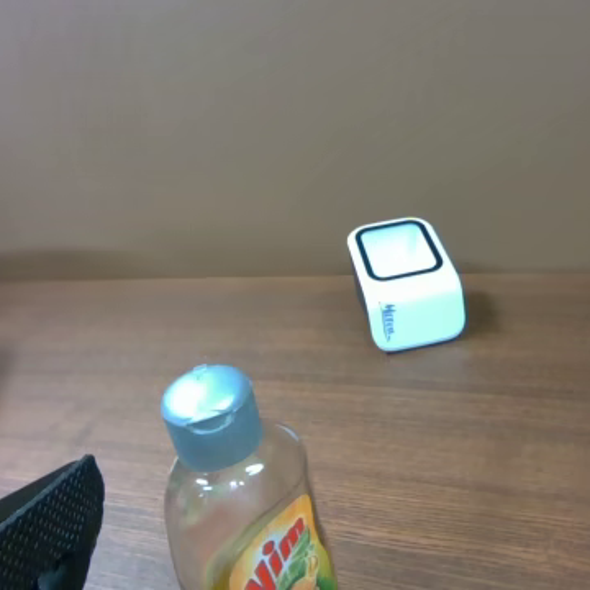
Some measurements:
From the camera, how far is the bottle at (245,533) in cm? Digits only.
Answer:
18.6
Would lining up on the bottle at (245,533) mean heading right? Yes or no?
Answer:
no
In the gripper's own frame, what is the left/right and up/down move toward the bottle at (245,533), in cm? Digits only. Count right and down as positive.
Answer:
[-4.0, 8.3]
